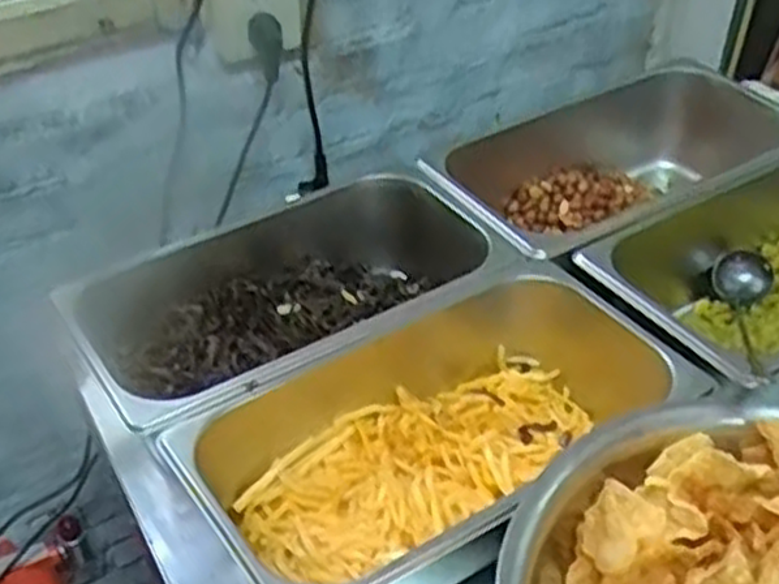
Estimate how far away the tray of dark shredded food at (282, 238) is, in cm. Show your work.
Opposite edges: (88, 373), (477, 223)
Actual size ≈ 32.9 cm
Size in the image = √((477 - 88)² + (373 - 223)²) = 417 px
Focal length ≈ 920 px
Distance = focal length × actual size / size in the image = 920 × 32.9 / 417 = 72.6 cm
